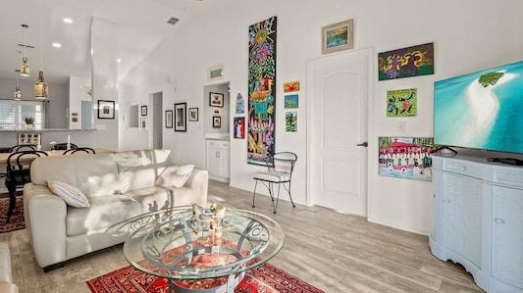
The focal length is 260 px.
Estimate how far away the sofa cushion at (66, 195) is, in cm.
226.5
